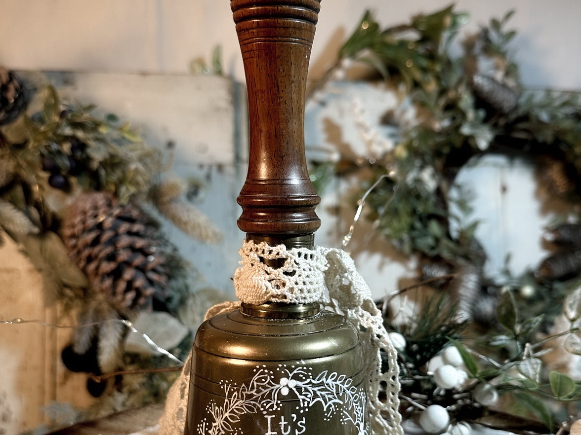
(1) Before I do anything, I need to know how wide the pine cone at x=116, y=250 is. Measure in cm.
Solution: 4.8 cm
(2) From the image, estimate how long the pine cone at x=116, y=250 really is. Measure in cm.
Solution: 7.2 cm
